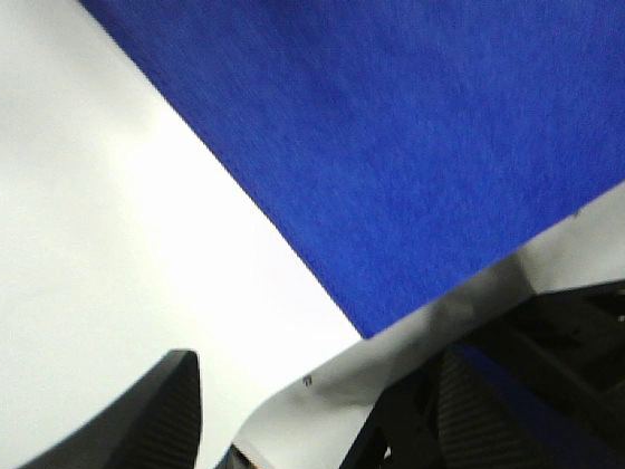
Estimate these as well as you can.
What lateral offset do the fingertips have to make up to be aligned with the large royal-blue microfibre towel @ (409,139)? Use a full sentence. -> Measured left/right from the fingertips, the large royal-blue microfibre towel @ (409,139) sits 36mm right.
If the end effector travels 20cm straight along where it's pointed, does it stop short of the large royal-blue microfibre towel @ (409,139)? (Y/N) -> N
